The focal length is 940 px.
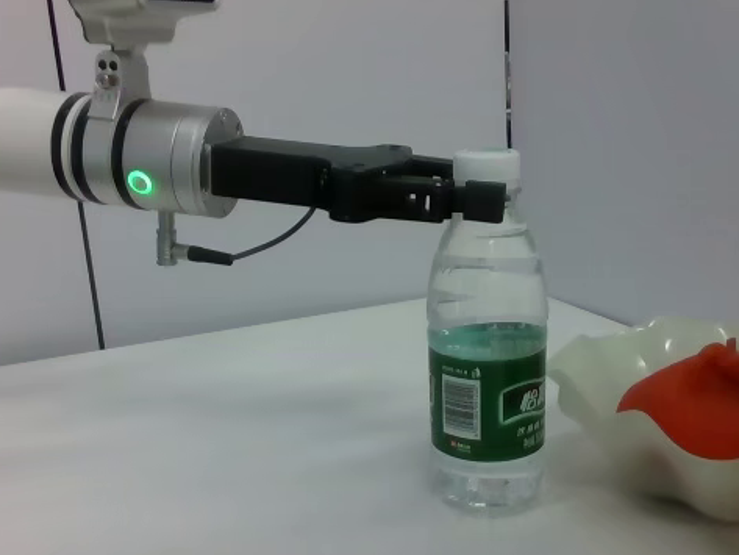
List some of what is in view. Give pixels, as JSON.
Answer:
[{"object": "fruit plate", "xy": [611, 394]}]

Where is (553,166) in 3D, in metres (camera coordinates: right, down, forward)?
(0.168, -0.101, 0.866)

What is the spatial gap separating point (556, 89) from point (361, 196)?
0.44 m

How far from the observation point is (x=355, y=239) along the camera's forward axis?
0.91 metres

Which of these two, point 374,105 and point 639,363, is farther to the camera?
point 374,105

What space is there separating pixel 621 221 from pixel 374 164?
1.253 feet

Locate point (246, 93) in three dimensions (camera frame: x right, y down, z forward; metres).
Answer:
(-0.109, -0.162, 0.847)

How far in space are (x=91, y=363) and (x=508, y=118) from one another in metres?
0.45

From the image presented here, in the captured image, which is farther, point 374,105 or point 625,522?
point 374,105

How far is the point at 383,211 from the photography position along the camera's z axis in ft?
1.51

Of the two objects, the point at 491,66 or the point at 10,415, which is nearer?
the point at 10,415

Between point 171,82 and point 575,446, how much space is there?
47.9 cm

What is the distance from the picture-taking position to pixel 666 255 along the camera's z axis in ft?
2.42

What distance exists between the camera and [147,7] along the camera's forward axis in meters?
0.46

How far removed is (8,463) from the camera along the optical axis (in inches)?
23.04

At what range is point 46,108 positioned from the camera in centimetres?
51.4

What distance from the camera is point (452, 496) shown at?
1.589ft

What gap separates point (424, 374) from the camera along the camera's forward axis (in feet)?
2.31
